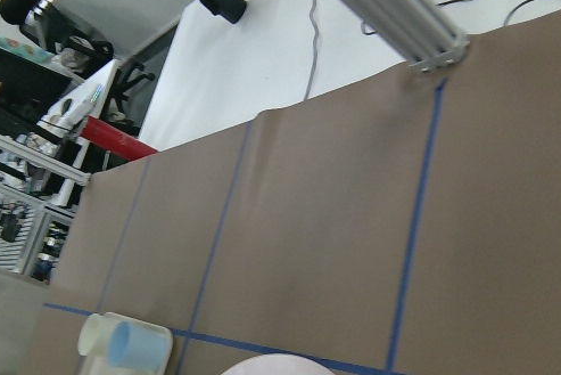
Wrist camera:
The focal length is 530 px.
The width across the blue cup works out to 68mm.
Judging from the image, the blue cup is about 98mm long.
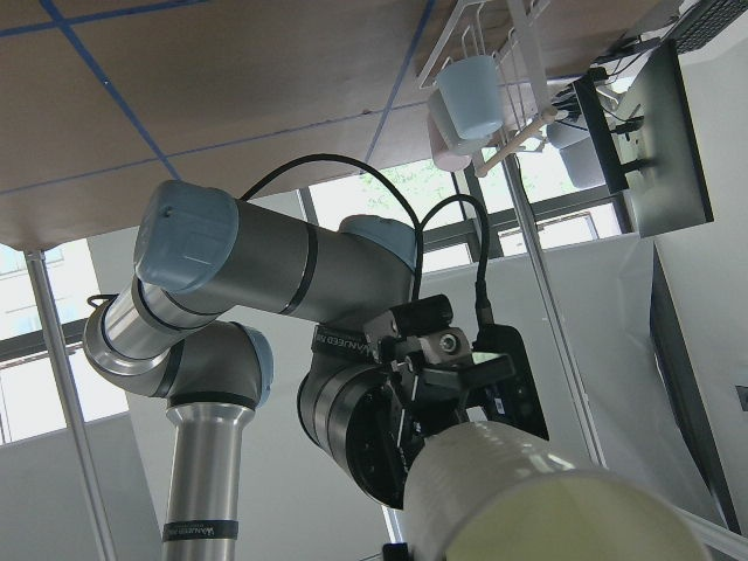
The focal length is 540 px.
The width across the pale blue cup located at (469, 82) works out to 68mm.
